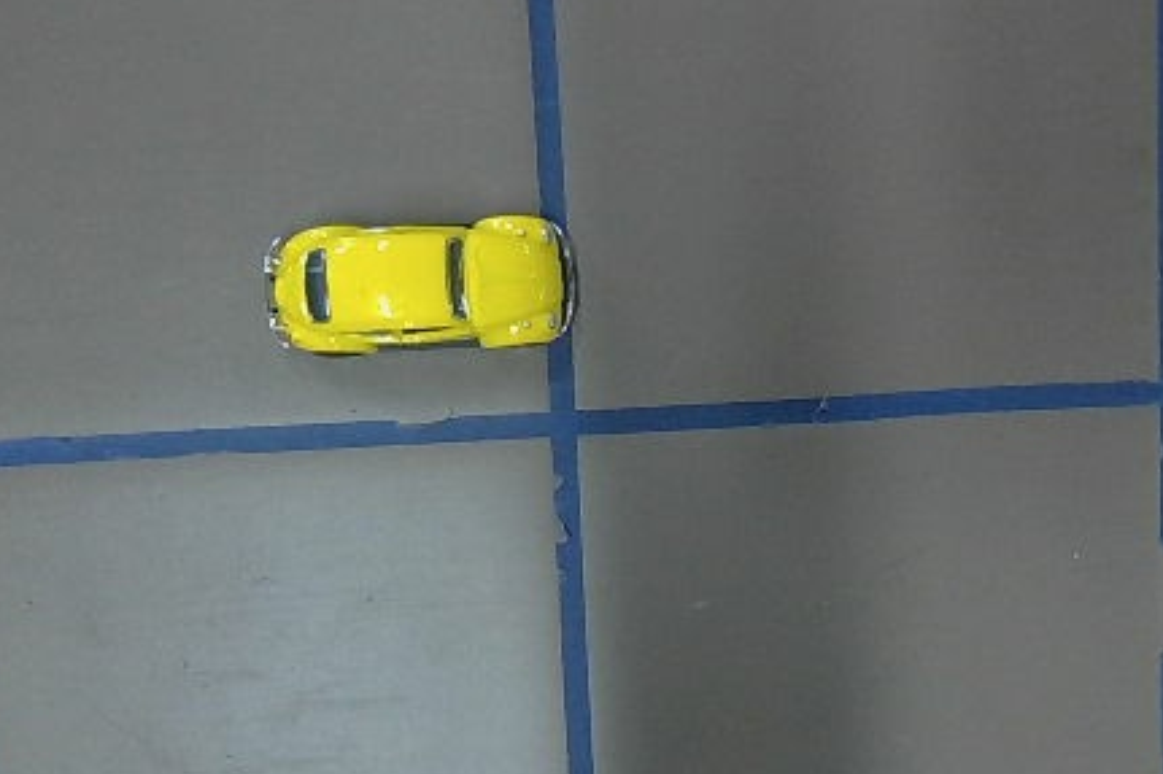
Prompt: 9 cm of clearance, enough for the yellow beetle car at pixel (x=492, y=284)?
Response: Yes

